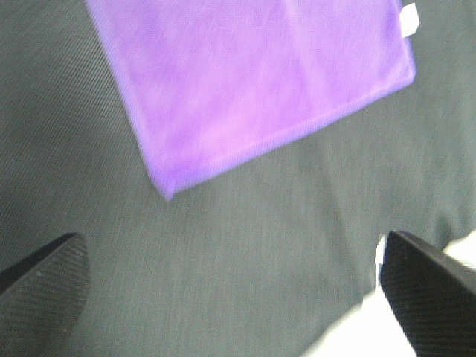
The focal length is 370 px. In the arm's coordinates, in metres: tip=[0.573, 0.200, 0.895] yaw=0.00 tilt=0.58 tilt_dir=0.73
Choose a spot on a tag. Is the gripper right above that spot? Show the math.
Tag: pixel (409, 14)
Spot straight below the gripper: (144, 211)
Error right in the picture ≈ 0.287 m
Error up in the picture ≈ 0.196 m
Picture right, in the arm's axes = (cos(yaw), sin(yaw)) = (cos(0.00), sin(0.00)) = (1.000, 0.000)
Picture up, in the arm's axes = (-sin(yaw), cos(yaw)) = (0.000, 1.000)
Move = error right * picture right + error up * picture up = 0.287 * (1.000, 0.000) + 0.196 * (0.000, 1.000) = (0.287, 0.196) m
Target = tip + move = (0.573, 0.200) + (0.287, 0.196) = (0.860, 0.396) m
Distance to move = sqrt(0.287^2 + 0.196^2) = 0.348 m
Lined up (within 0.02 m)? 0.348 >= 0.02, so no
